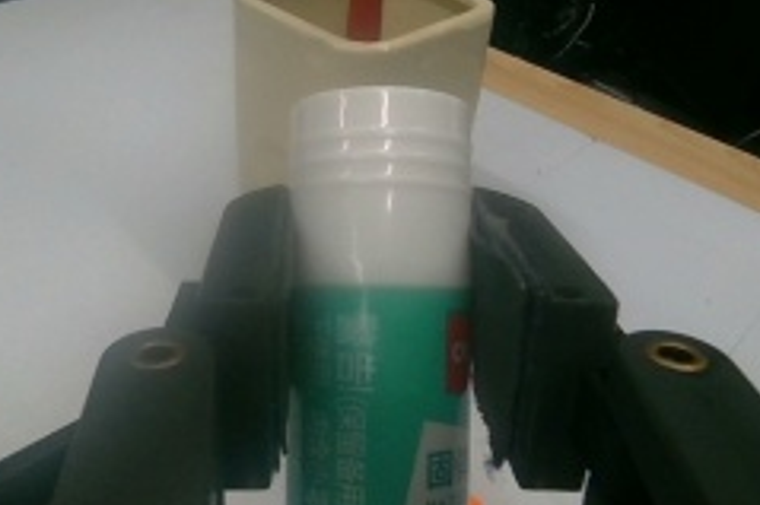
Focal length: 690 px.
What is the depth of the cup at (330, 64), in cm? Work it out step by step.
Real size ≈ 10.1 cm
Opposite edges: (236, 88), (489, 25)
Size in pixels = √((489 − 236)² + (88 − 25)²) = 261 px
Distance = focal length × real size / size in pixels = 690 × 10.1 / 261 = 26.7 cm
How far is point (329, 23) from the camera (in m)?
0.301
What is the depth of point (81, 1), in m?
0.524
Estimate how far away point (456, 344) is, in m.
0.087
